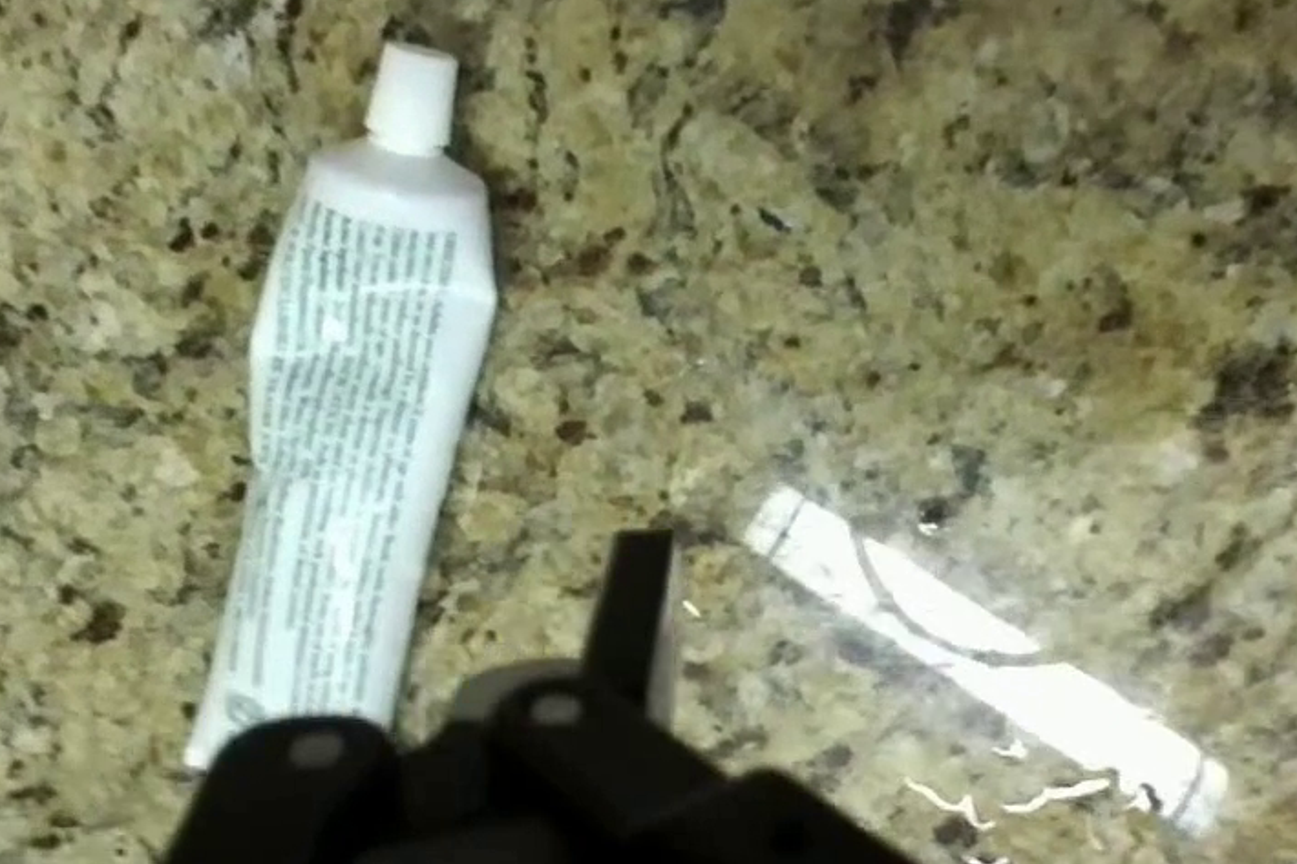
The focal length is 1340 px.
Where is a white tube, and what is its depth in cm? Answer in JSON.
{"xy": [351, 446], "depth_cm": 28.2}
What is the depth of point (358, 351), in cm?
28.2
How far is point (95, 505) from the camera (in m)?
0.317
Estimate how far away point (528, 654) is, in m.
0.308
